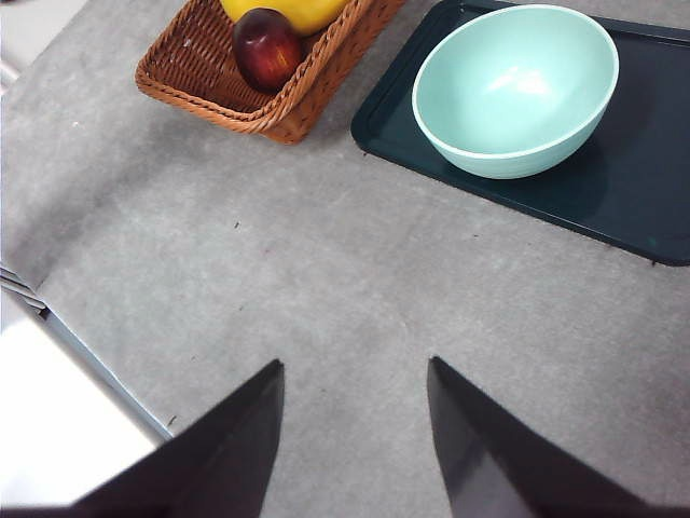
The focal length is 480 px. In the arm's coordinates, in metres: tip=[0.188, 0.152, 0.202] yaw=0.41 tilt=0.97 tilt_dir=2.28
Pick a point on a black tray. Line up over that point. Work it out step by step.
Black tray: pixel (619, 193)
Spot straight below the gripper: (482, 468)
Offset right in the picture ~ 0.106 m
Offset up in the picture ~ 0.153 m
Picture right, in the arm's axes = (cos(yaw), sin(yaw)) = (cos(0.41), sin(0.41)) = (0.917, 0.399)
Picture up, in the arm's axes = (-sin(yaw), cos(yaw)) = (-0.399, 0.917)
Move = offset right * picture right + offset up * picture up = 0.106 * (0.917, 0.399) + 0.153 * (-0.399, 0.917) = (0.036, 0.183) m
New position = tip + move = (0.188, 0.152) + (0.036, 0.183) = (0.224, 0.335) m
Distance to move = sqrt(0.036**2 + 0.183**2) = 0.187 m
Lined up before the move (within 0.02 m)? 0.187 >= 0.02, so no
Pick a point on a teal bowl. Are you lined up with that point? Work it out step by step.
Teal bowl: pixel (515, 86)
Spot straight below the gripper: (482, 468)
Offset right in the picture ~ 0.061 m
Offset up in the picture ~ 0.256 m
Picture right, in the arm's axes = (cos(yaw), sin(yaw)) = (cos(0.41), sin(0.41)) = (0.917, 0.399)
Picture up, in the arm's axes = (-sin(yaw), cos(yaw)) = (-0.399, 0.917)
Move = offset right * picture right + offset up * picture up = 0.061 * (0.917, 0.399) + 0.256 * (-0.399, 0.917) = (-0.046, 0.259) m
New position = tip + move = (0.188, 0.152) + (-0.046, 0.259) = (0.142, 0.411) m
Distance to move = sqrt((-0.046)**2 + 0.259**2) = 0.263 m
Lined up (within 0.02 m)? 0.263 >= 0.02, so no
